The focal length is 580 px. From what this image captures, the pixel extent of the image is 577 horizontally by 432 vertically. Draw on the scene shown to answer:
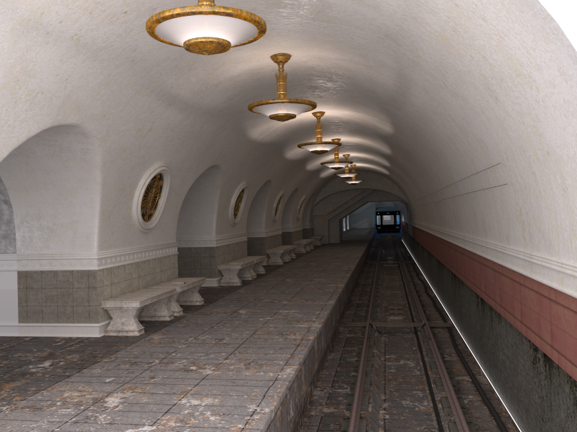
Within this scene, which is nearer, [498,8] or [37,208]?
[498,8]

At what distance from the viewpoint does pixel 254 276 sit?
16043mm

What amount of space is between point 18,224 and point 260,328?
3935 millimetres

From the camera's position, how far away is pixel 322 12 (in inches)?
254

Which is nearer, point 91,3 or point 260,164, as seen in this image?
point 91,3

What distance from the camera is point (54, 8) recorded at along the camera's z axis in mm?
5161

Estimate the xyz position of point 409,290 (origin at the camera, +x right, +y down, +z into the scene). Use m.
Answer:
(4.03, 2.50, 19.67)

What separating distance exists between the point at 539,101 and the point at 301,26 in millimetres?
3540

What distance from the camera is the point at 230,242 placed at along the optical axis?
15.8 metres

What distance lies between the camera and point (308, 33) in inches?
289

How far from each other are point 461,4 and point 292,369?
158 inches

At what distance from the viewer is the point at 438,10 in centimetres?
480

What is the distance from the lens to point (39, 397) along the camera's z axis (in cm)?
559

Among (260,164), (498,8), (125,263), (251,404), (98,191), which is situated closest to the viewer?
(498,8)

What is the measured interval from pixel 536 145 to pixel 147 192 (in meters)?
6.71

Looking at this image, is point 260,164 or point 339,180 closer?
point 260,164

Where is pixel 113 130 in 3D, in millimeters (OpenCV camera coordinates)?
(-2363, -1163, 7851)

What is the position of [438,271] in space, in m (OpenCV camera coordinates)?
(4.58, 1.70, 17.94)

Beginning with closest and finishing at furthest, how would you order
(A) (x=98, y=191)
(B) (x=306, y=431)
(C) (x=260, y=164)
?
(B) (x=306, y=431), (A) (x=98, y=191), (C) (x=260, y=164)

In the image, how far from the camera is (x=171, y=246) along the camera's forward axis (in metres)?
11.4

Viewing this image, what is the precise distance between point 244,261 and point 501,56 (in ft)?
38.5

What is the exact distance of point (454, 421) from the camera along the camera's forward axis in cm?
756

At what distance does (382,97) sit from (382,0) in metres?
4.62
